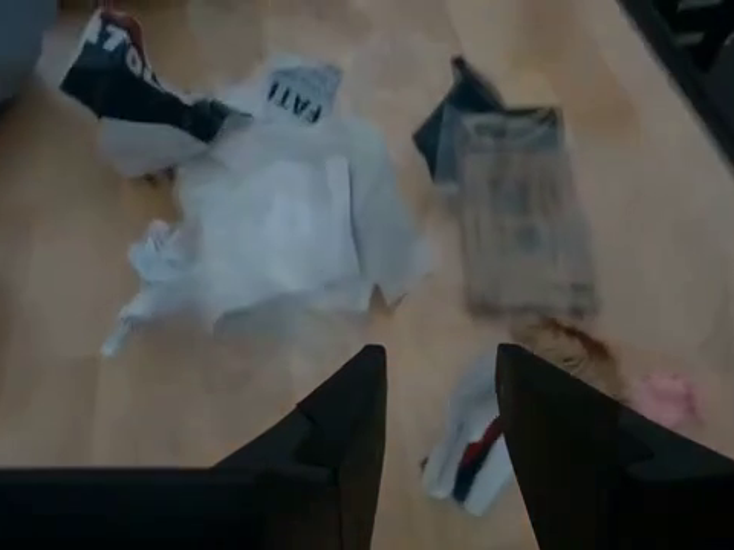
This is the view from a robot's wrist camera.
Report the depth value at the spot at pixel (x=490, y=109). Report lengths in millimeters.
The spot at pixel (x=490, y=109) sits about 241 millimeters away.
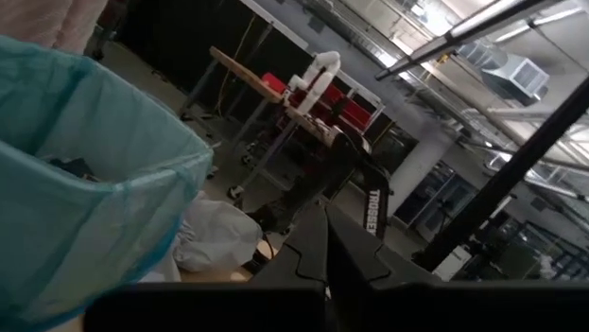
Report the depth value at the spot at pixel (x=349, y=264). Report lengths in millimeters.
The spot at pixel (x=349, y=264) sits about 71 millimeters away.
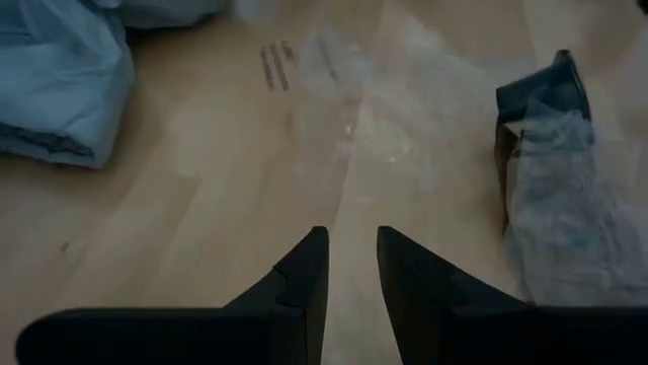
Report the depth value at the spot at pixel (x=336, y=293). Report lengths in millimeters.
The spot at pixel (x=336, y=293) sits about 163 millimeters away.
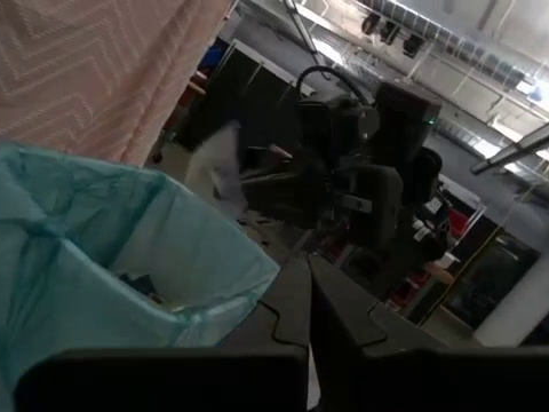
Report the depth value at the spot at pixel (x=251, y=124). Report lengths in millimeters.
The spot at pixel (x=251, y=124) sits about 5214 millimeters away.
